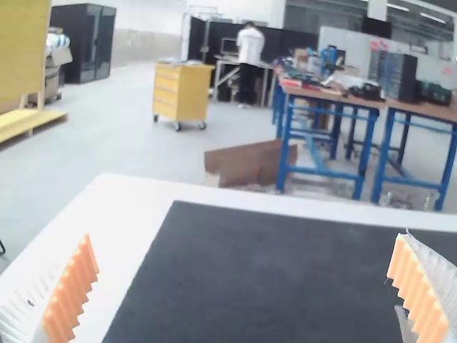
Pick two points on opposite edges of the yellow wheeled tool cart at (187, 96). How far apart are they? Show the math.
Actual size ≈ 67.1 cm
Endpoints: (153, 94), (209, 98)
Apparent size = √((209 - 153)² + (98 - 94)²) = 56 px
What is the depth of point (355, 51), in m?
6.708
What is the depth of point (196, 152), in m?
3.609
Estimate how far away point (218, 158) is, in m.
2.700
